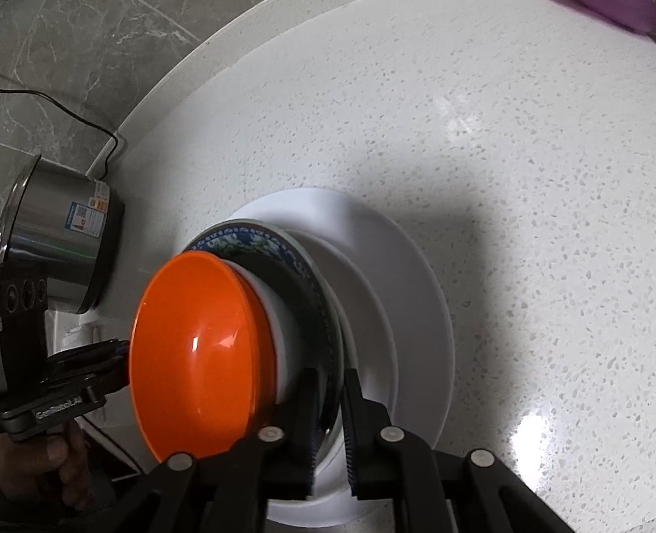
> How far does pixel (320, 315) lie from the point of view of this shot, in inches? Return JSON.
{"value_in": 4.8}
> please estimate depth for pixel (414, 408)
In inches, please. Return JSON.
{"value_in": 5.5}
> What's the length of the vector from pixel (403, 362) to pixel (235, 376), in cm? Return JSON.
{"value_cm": 9.2}
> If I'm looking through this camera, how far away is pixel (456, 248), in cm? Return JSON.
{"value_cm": 15.9}
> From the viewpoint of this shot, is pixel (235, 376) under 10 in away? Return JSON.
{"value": true}
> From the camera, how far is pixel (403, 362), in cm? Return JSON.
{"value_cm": 14.9}
